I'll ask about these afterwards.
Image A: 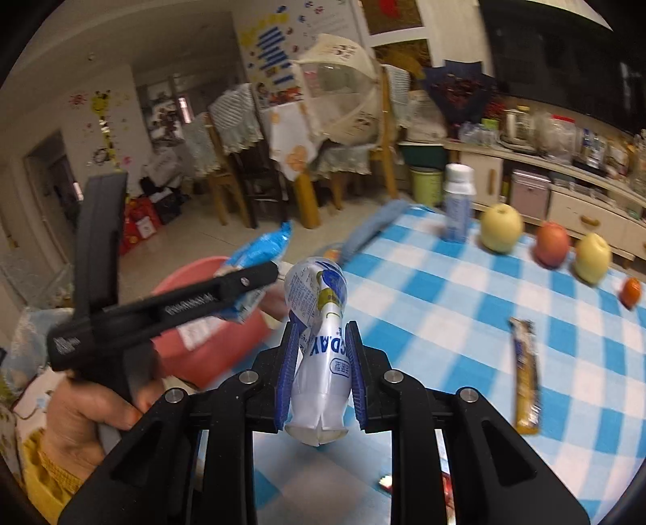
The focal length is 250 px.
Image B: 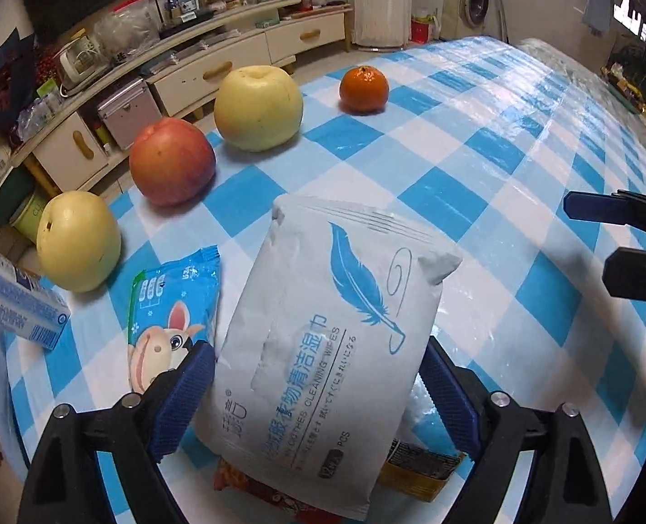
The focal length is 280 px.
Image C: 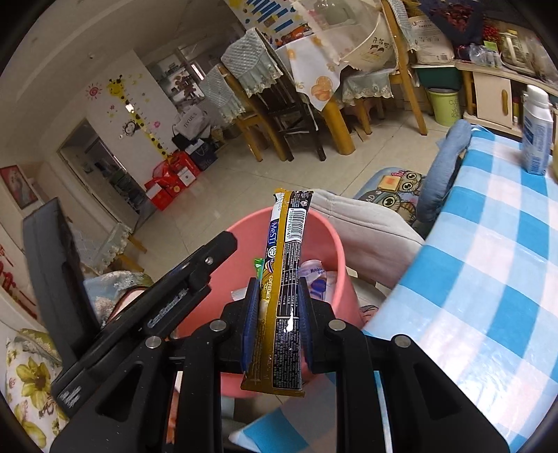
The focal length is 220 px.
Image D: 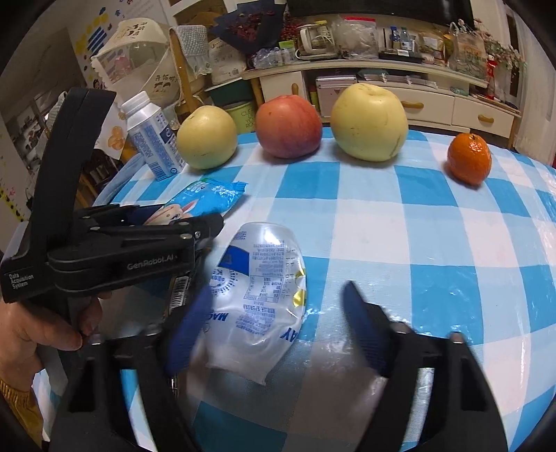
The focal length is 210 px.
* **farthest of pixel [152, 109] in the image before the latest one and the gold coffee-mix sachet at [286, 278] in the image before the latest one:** Pixel [152, 109] in the image before the latest one.
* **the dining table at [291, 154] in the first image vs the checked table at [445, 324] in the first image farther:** The dining table.
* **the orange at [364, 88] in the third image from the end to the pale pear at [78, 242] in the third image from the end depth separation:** 9.1 cm.
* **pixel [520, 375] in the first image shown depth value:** 18.3 cm.
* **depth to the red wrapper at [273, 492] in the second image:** 10.5 cm.
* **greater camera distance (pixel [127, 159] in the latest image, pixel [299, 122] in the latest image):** Pixel [127, 159] in the latest image.
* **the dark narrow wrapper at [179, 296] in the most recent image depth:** 12.9 cm.
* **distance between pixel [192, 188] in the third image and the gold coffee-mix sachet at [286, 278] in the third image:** 268.6 cm.
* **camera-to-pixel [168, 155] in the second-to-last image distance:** 268.7 cm.
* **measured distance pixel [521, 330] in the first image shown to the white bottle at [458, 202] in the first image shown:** 22.9 cm.
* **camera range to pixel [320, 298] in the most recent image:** 12.5 cm.
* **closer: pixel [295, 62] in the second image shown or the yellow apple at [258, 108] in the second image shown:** The yellow apple at [258, 108] in the second image shown.
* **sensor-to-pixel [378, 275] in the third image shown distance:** 27.7 cm.
